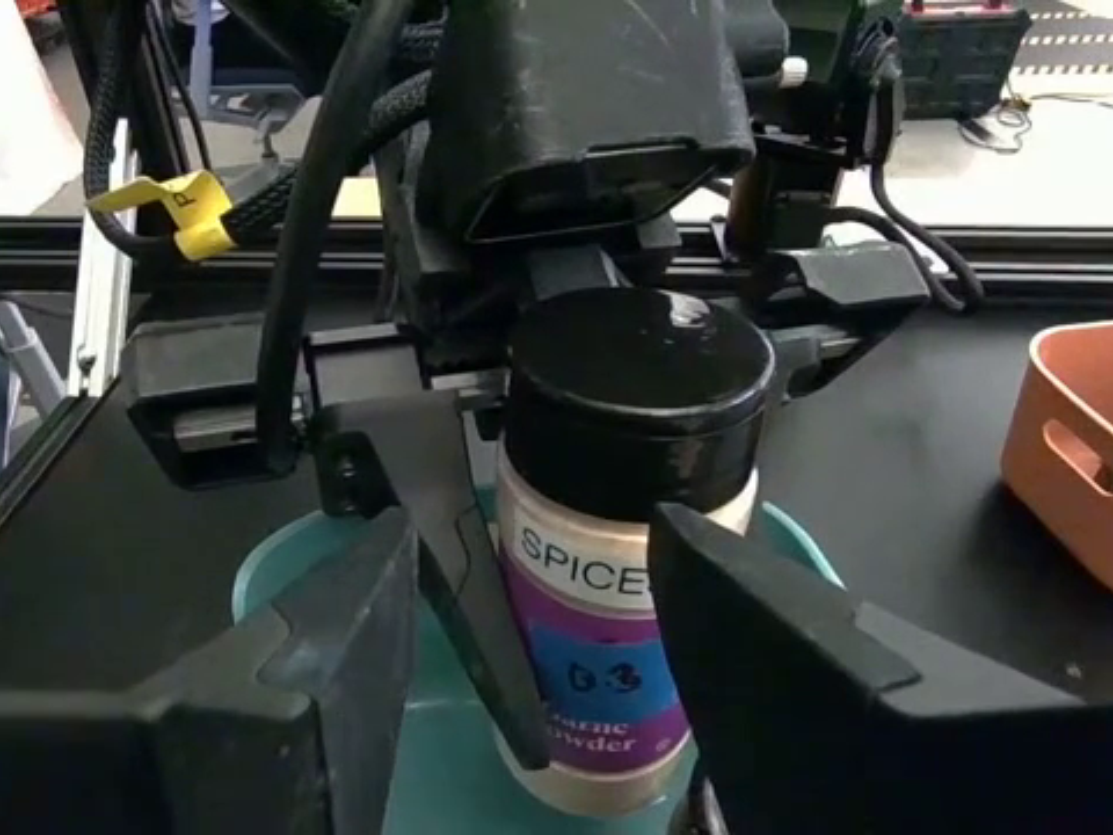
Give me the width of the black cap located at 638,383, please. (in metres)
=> Approximately 0.041 m.
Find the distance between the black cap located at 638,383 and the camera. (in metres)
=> Approximately 0.122 m.
